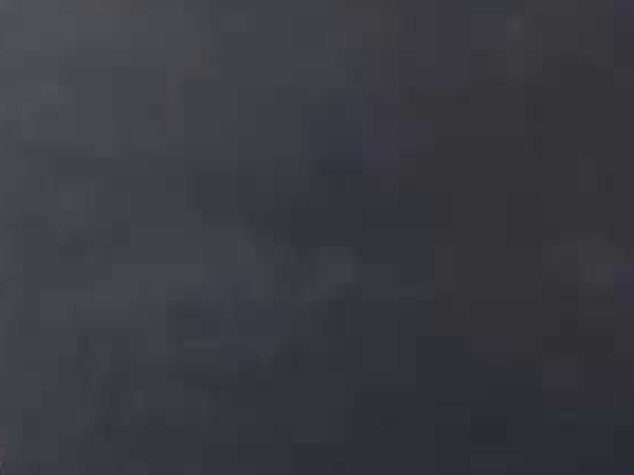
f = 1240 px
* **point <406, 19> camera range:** 25.3 inches
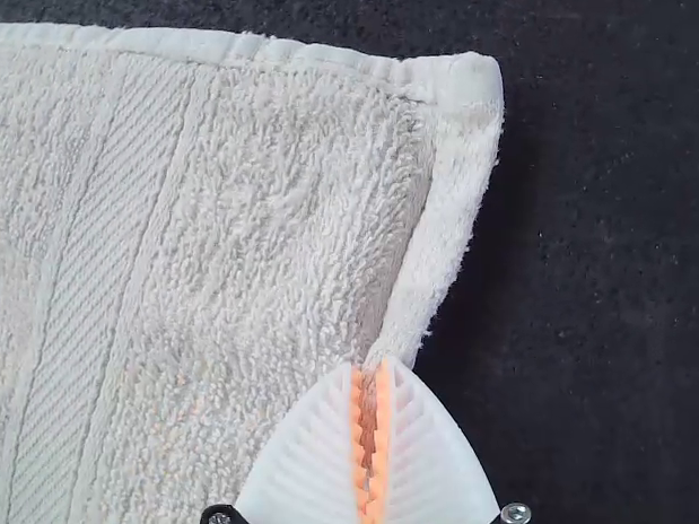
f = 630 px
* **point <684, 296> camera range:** 4.8 inches
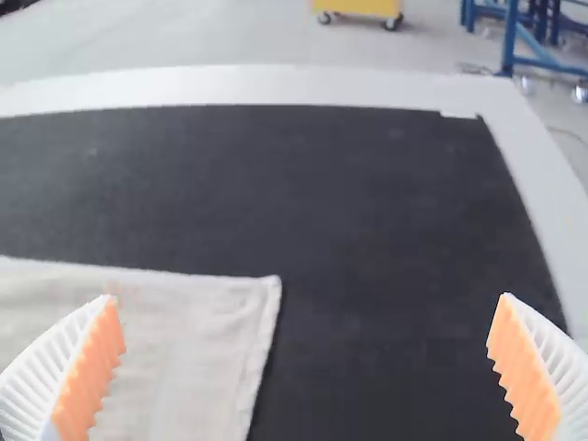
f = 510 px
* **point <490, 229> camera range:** 23.0 inches
